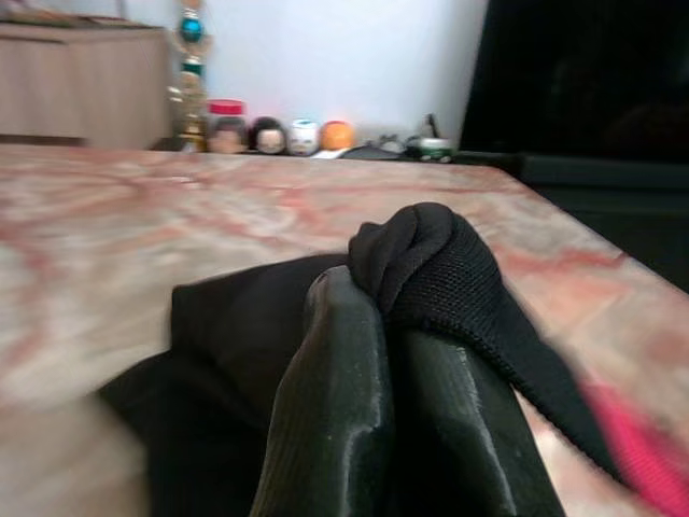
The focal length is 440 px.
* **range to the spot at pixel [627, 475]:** 77mm
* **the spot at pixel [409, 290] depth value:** 74mm
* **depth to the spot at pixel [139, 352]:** 256mm
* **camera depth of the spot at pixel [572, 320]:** 342mm
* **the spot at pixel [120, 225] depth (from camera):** 418mm
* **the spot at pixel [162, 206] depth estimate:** 472mm
